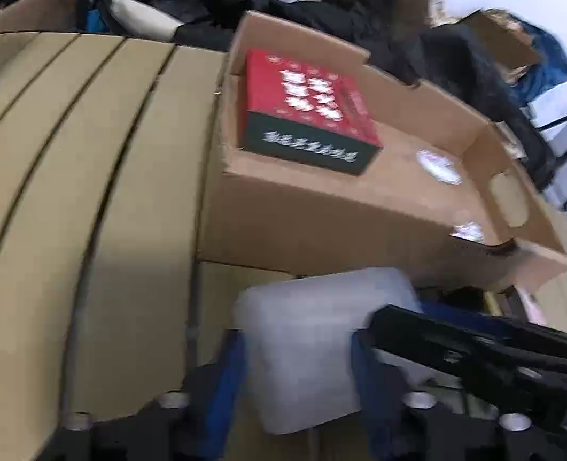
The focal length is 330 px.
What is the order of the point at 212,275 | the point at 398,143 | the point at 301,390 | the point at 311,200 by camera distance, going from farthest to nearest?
1. the point at 398,143
2. the point at 212,275
3. the point at 311,200
4. the point at 301,390

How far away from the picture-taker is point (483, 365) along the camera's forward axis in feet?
0.287

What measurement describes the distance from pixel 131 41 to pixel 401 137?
0.308 metres

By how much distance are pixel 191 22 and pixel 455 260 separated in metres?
0.405

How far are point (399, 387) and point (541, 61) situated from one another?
681mm

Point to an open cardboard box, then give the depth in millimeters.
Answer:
(352,213), 141 millimeters

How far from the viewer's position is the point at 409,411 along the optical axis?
0.069m

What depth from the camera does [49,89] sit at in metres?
0.200

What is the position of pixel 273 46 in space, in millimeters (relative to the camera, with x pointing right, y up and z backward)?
(-10, 163, -259)

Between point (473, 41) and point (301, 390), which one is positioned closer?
point (301, 390)

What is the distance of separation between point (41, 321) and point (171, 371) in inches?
2.66

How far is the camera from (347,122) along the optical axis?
237mm

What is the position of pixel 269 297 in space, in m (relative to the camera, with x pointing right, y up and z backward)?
(-0.006, -0.026, -0.127)

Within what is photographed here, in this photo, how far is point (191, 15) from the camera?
0.355 m

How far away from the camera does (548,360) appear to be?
77mm

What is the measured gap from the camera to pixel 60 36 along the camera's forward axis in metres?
0.248

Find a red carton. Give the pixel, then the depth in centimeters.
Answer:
(307, 112), 22.4 centimeters

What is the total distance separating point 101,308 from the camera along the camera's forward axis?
13.4 cm

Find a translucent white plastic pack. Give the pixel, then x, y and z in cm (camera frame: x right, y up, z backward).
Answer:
(309, 347), at (1.0, -4.4, -11.8)

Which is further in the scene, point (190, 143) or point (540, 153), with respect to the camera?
point (540, 153)
